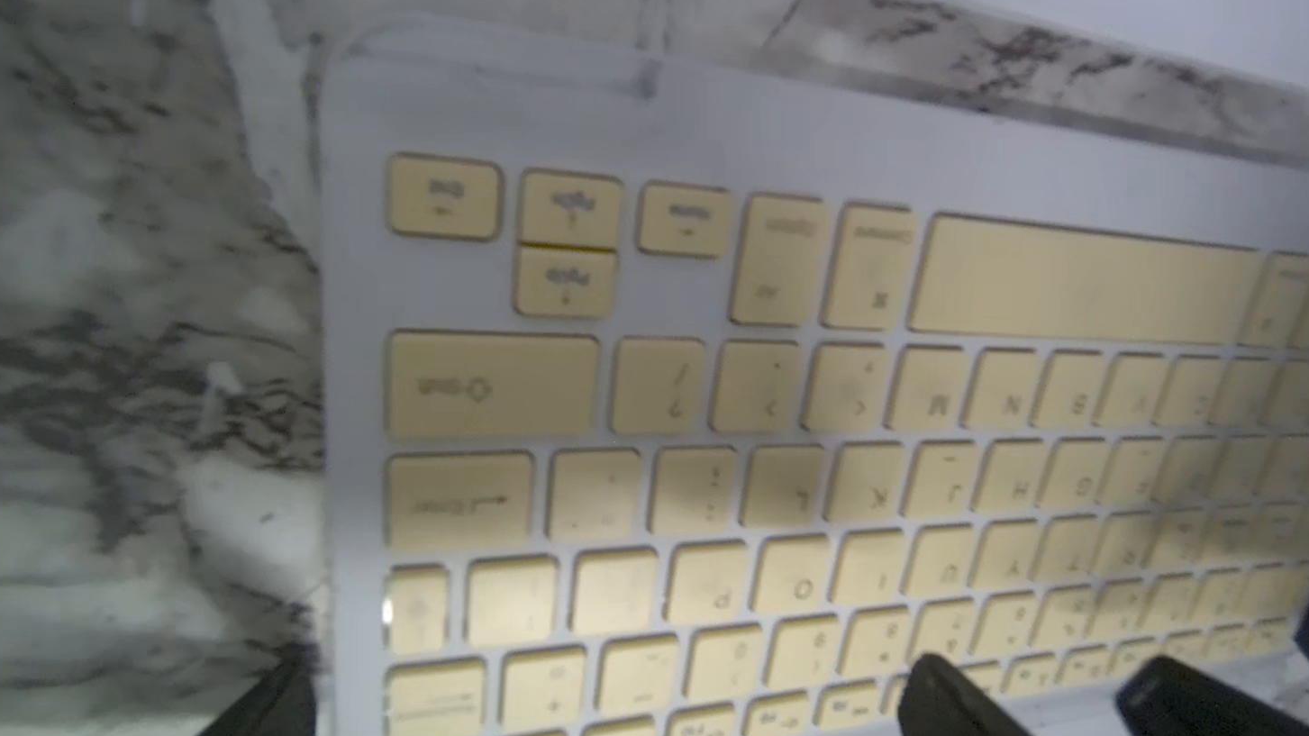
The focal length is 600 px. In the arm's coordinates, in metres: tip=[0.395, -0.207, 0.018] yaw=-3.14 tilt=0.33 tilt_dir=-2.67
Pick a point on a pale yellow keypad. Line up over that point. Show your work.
Pale yellow keypad: pixel (877, 234)
Spot straight below the gripper: (587, 652)
Offset right in the image ≈ 0.047 m
Offset up in the image ≈ 0.064 m
Image right, in the arm's axes = (cos(yaw), sin(yaw)) = (cos(-3.14), sin(-3.14)) = (-1.000, -0.002)
Image up, in the arm's axes = (-sin(yaw), cos(yaw)) = (0.002, -1.000)
Move = offset right × image right + offset up × image up = 0.047 × (-1.000, -0.002) + 0.064 × (0.002, -1.000) = (-0.047, -0.064) m
New position = tip + move = (0.395, -0.207) + (-0.047, -0.064) = (0.348, -0.271) m
Length of the move = √((-0.047)² + (-0.064)²) = 0.079 m
Lined up before the move (within 0.02 m)? 0.079 ≥ 0.02, so no
